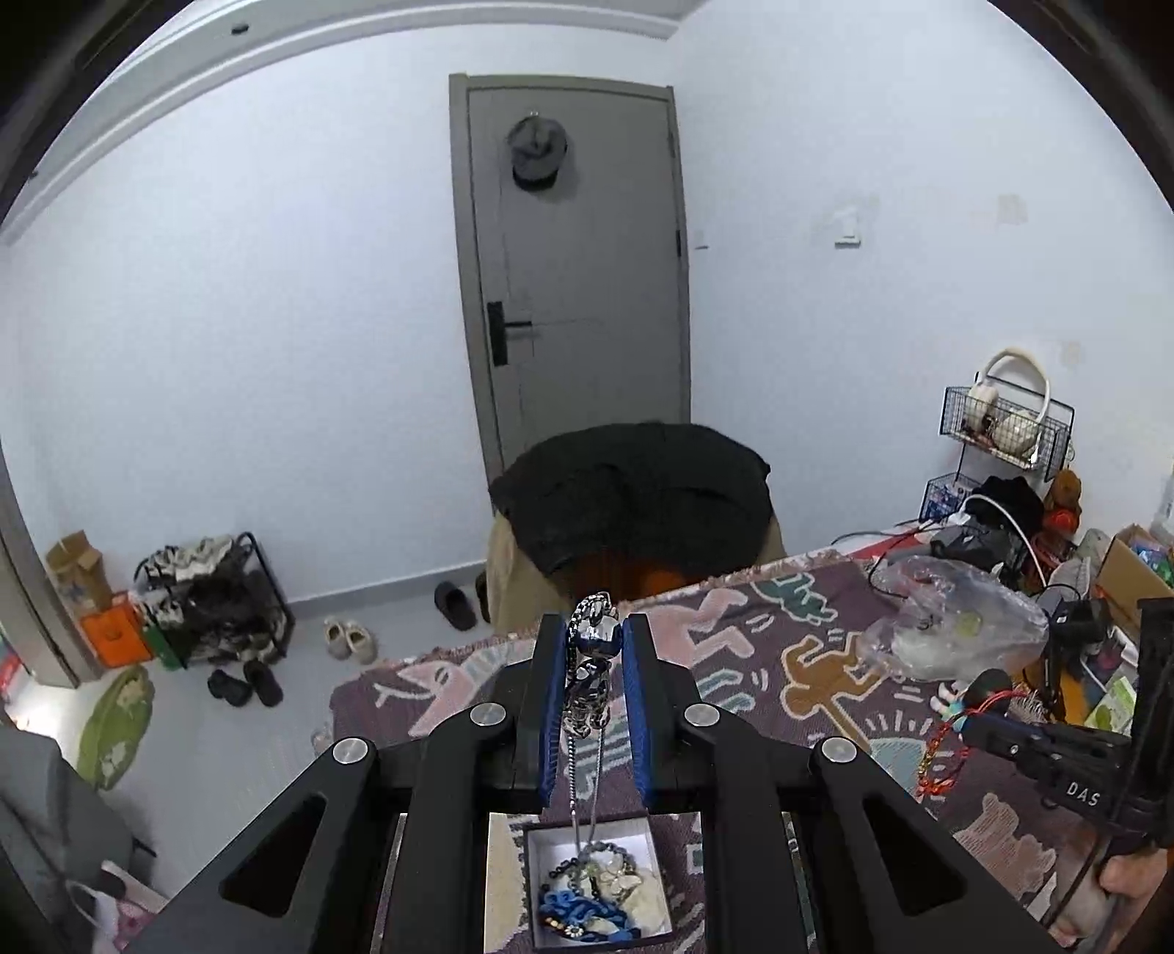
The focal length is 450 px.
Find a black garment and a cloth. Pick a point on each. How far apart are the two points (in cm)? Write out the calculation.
Black garment: at (679, 498), depth ~ 75.6 cm
Cloth: at (768, 637), depth ~ 54.9 cm
Gap in the image plane ~ 20.6 cm
Depth gap = 75.6 - 54.9 = 20.7 cm
Straight-line distance = sqrt(gap in the image plane**2 + depth gap**2) = sqrt(20.6**2 + 20.7**2) = 29.2 cm
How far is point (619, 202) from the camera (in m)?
1.430
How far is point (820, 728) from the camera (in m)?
0.412
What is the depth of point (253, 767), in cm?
101.7
